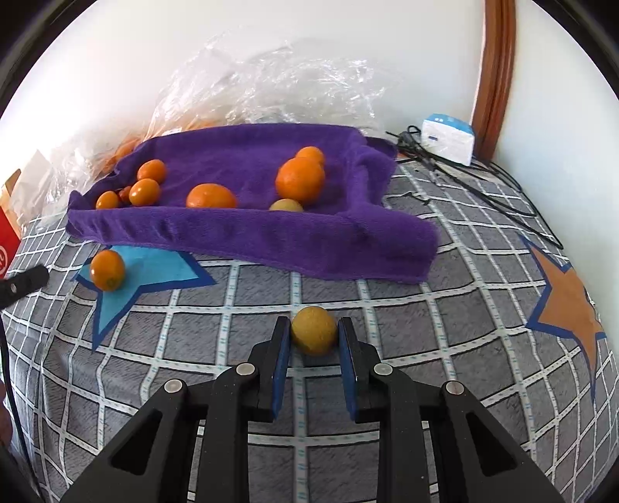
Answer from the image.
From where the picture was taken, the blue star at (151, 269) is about 157 mm away.
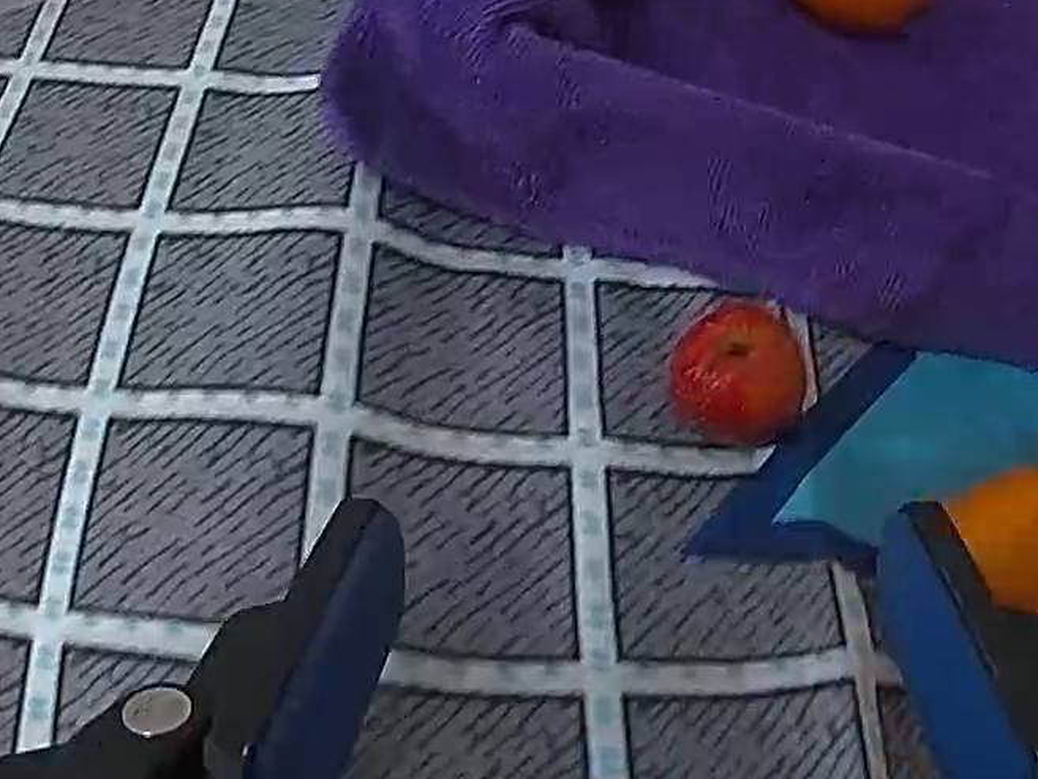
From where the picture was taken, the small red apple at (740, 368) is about 155 mm away.
